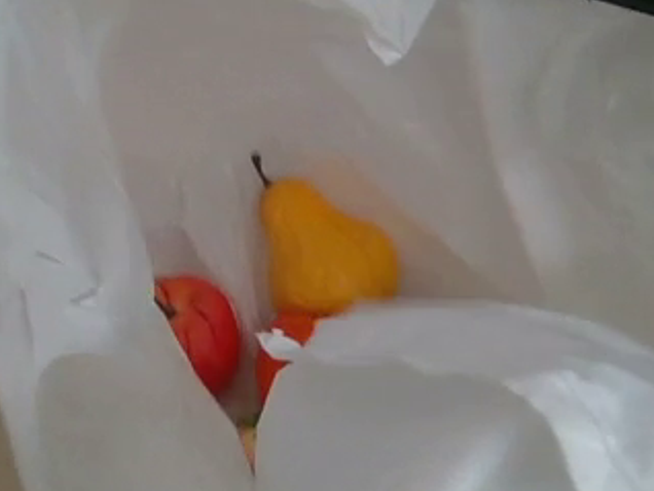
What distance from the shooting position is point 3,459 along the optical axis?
0.395m

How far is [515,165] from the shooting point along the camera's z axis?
0.239 m

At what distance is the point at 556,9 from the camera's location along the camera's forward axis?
0.223m

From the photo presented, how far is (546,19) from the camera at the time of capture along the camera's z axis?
8.84 inches

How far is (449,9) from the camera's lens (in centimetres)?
23.2
